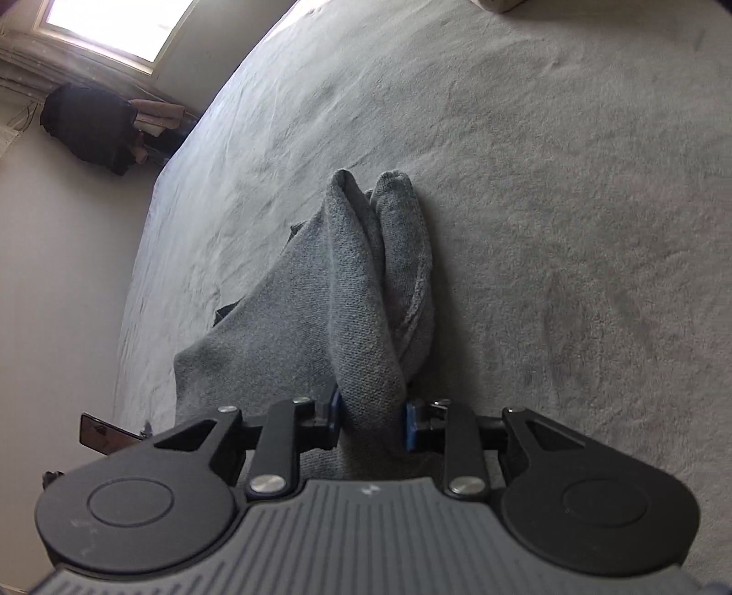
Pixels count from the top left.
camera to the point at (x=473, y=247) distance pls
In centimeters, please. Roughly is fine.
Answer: 19 centimeters
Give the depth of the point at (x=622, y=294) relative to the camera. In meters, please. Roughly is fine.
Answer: 0.12 meters
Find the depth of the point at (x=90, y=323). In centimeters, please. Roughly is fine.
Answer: 145 centimeters
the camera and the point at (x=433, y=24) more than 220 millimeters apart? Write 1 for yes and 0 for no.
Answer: 1
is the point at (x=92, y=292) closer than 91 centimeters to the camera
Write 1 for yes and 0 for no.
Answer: 0
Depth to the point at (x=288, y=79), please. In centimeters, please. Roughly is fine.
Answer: 55 centimeters
